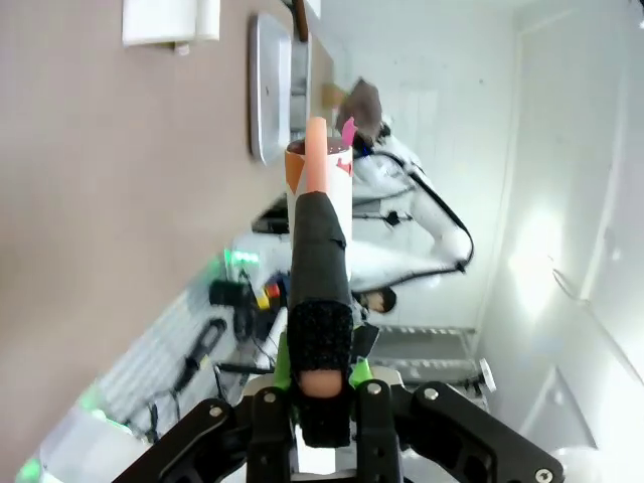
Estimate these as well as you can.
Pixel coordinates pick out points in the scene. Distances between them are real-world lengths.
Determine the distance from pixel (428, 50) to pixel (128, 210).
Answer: 415.3 centimeters.
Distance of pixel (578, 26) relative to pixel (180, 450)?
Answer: 345.0 centimeters.
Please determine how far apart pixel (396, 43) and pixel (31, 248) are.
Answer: 426.1 centimeters.
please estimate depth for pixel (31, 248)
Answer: 23.5 centimeters.
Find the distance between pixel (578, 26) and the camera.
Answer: 201.5 centimeters.
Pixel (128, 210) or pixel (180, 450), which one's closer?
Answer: Pixel (180, 450).
